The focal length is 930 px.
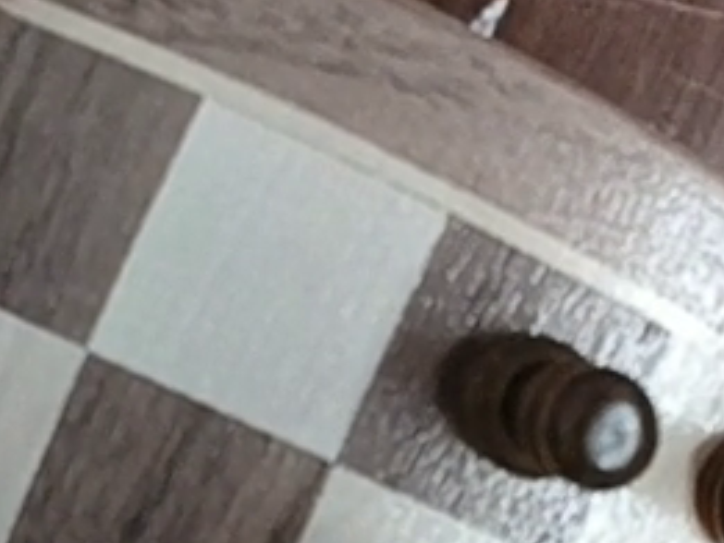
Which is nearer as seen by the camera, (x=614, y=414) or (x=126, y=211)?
(x=614, y=414)

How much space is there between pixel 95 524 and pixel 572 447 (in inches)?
2.09

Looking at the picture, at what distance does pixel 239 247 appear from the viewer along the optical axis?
10.1 cm

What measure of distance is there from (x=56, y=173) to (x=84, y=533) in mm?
40

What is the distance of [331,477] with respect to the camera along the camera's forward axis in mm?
101

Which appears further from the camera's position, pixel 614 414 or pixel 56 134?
pixel 56 134

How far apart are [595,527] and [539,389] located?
30mm

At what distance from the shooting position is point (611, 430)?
78 mm

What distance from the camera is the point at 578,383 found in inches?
3.13

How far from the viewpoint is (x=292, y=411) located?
0.101 metres

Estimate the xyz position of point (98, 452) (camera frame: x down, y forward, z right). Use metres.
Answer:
(0.020, 0.098, -0.029)

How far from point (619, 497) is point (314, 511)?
0.036 metres

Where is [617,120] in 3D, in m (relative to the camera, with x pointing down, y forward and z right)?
(-0.018, 0.107, 0.030)

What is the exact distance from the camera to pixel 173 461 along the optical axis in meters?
0.099

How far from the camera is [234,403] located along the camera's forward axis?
10.0cm

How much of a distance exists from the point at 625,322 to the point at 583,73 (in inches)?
1.75

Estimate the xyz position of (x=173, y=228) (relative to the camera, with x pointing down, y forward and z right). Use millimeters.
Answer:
(-5, 100, -20)

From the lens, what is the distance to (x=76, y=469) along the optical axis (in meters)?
0.098

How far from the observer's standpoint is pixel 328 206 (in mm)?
102
